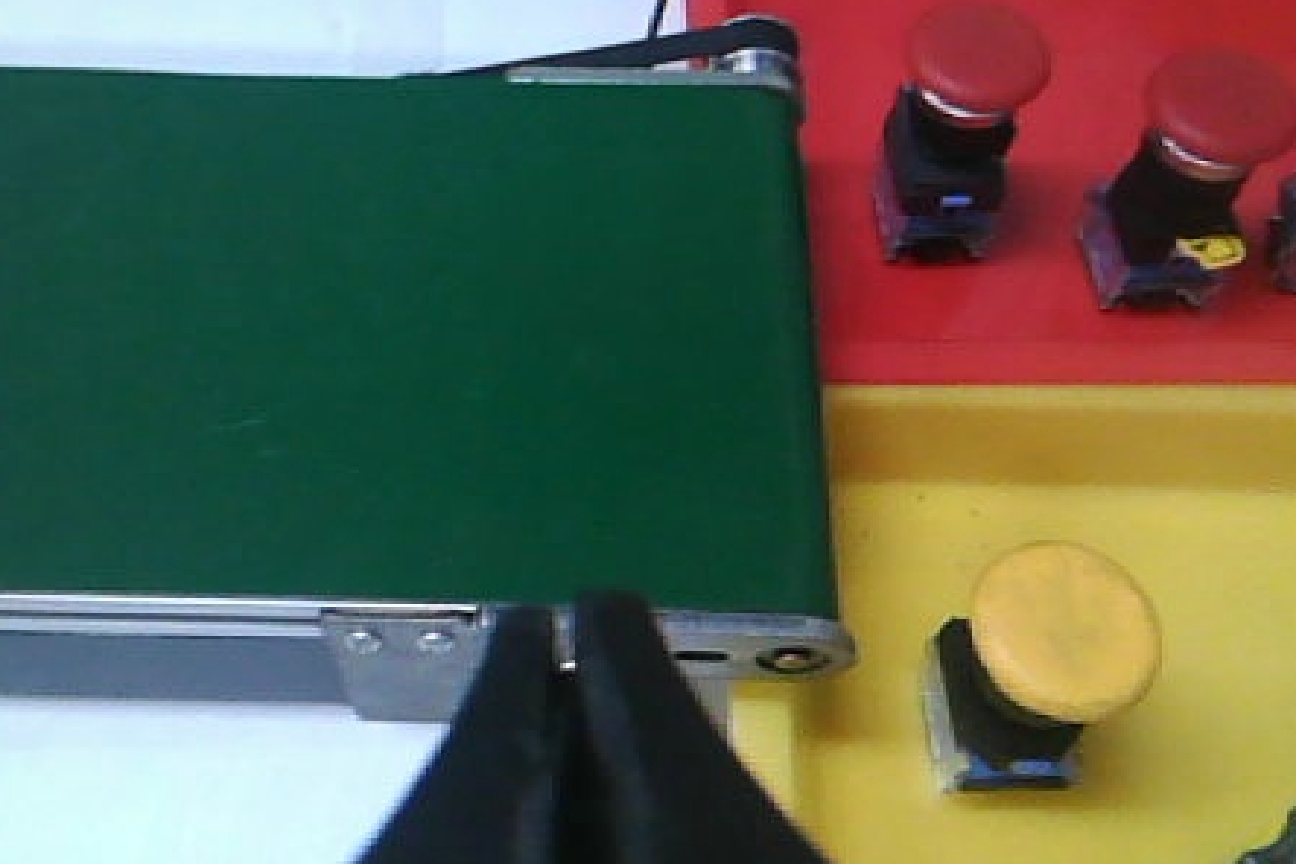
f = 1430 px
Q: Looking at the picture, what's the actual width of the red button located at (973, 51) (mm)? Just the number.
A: 36
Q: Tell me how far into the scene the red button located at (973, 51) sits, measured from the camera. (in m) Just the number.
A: 0.380
